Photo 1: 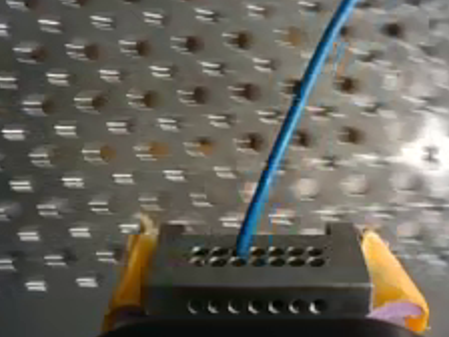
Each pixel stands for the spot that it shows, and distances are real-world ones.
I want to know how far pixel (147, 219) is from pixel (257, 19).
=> about 9.0 cm
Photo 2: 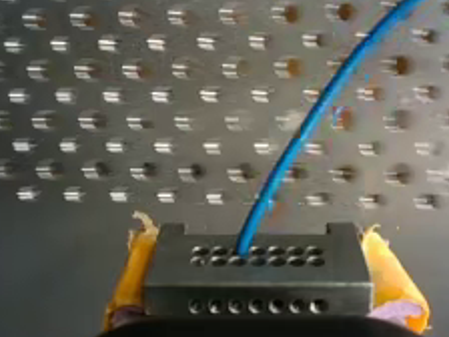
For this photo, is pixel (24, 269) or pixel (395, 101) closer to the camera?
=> pixel (395, 101)
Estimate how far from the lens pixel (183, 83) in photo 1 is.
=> about 23.7 cm
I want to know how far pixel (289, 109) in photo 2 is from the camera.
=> about 22.9 cm
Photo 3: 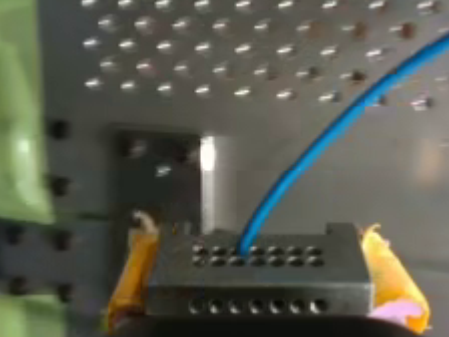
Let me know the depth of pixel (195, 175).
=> about 29.1 cm
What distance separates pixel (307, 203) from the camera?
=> about 27.8 cm
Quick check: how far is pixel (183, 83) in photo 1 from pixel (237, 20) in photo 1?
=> about 3.2 cm
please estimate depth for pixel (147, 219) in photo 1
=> about 24.0 cm
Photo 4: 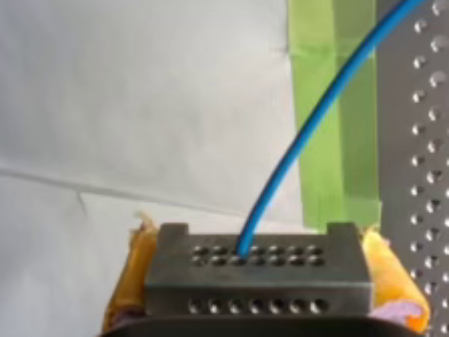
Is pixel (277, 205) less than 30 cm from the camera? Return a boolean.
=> false
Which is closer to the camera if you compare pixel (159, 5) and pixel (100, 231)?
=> pixel (159, 5)
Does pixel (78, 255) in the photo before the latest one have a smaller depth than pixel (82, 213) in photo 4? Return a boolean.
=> true
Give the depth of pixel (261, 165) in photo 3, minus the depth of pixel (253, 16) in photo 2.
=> 5.6 cm
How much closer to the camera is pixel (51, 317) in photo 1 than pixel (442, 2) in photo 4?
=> 7.8 cm
